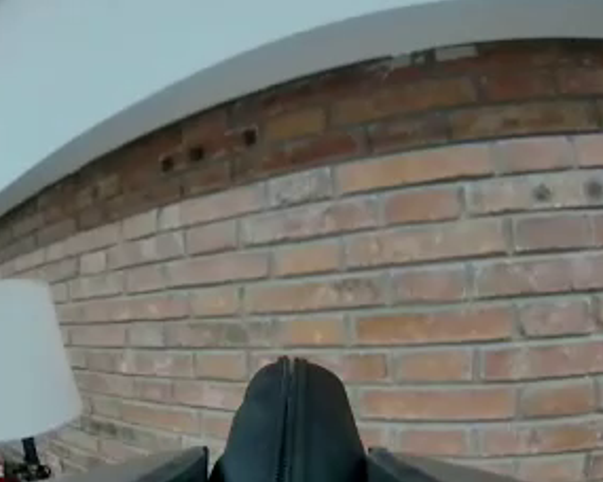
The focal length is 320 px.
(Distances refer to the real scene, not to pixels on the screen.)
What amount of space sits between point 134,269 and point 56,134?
1.136ft

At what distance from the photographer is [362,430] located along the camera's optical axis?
0.436 metres

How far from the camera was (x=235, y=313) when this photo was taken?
21.26 inches

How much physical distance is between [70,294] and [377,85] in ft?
2.783

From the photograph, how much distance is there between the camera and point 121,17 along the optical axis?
0.556 m

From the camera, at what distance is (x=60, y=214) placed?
30.33 inches

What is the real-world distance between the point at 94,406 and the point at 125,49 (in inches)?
32.03

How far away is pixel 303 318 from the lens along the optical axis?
0.497 metres

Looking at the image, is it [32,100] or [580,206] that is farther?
[32,100]

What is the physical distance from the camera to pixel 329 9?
393mm

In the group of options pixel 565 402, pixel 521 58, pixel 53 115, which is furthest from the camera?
pixel 53 115

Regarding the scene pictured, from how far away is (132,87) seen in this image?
505 mm

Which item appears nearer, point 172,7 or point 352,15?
point 352,15

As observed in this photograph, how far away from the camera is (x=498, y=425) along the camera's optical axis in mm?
373

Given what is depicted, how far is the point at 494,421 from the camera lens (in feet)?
1.236

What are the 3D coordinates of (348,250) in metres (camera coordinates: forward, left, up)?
(0.489, -0.071, -0.014)

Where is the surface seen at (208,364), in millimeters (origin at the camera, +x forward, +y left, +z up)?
(546, 173, -227)

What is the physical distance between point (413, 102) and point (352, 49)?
123 mm

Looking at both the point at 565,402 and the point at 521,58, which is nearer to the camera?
the point at 565,402

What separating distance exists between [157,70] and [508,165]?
564 millimetres

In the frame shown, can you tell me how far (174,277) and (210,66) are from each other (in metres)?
0.382

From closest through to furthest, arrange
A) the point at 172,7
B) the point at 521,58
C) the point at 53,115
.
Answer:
the point at 521,58
the point at 172,7
the point at 53,115

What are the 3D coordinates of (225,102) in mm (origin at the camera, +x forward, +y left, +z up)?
(603, 145, 273)
